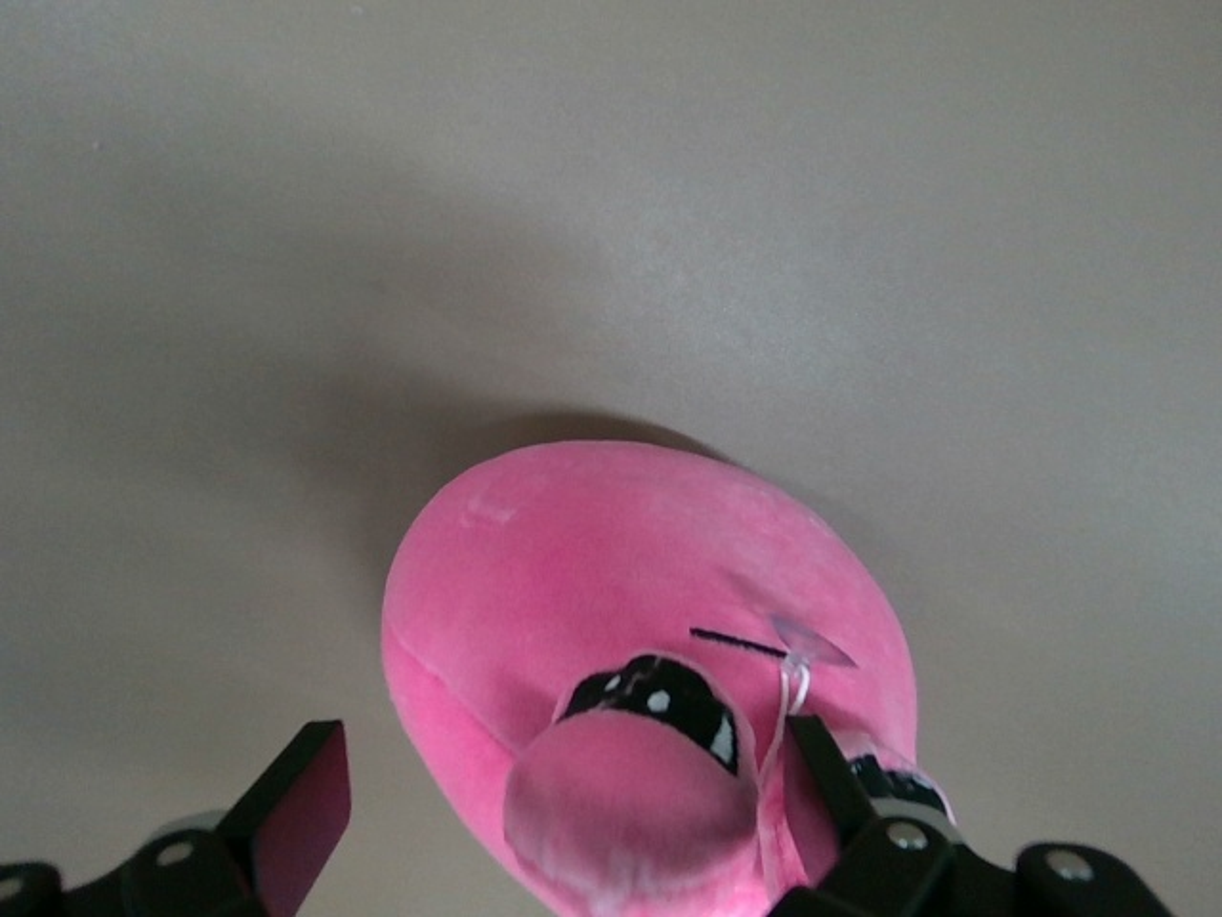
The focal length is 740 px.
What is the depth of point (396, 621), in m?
0.225
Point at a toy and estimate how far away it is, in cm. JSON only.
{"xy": [613, 616], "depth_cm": 18.4}
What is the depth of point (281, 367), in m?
0.284
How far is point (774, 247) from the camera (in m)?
0.286
